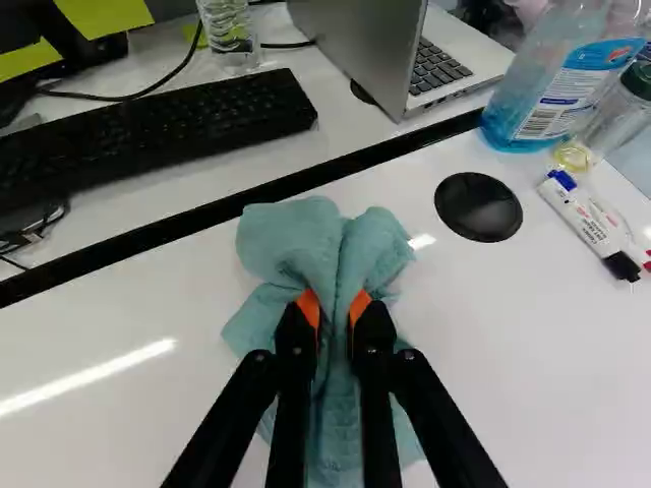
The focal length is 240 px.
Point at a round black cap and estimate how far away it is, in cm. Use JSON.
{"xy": [478, 206], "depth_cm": 25.5}
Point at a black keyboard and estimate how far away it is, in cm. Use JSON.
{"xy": [154, 133], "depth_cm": 26.0}
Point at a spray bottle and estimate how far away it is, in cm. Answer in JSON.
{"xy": [554, 76], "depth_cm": 20.9}
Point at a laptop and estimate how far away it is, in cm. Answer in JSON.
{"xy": [371, 52], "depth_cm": 27.4}
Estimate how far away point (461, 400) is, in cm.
18.4
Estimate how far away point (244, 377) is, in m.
0.113
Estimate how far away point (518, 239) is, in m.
0.241
